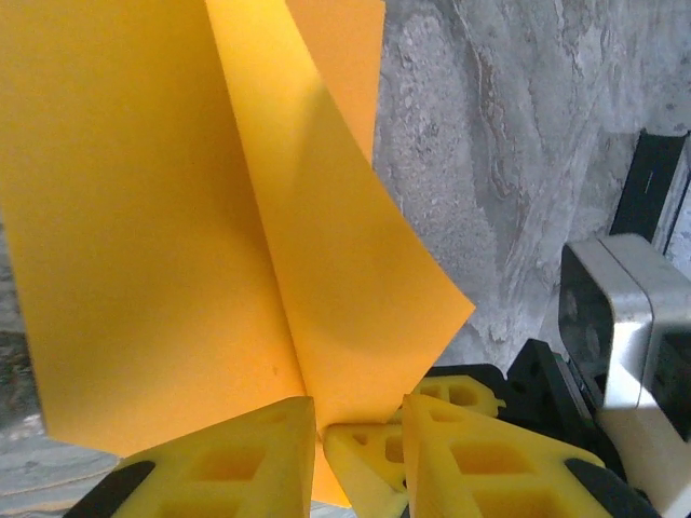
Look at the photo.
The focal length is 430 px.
Give me the depth of the spot at (622, 154). A rough figure will do.

42 cm

Identify the one closer to the camera: the spot at (647, 414) or the paper sheet @ (162, 216).

the paper sheet @ (162, 216)

How much distance separates the camera from the spot at (441, 21)? A rough figure will do.

15 cm

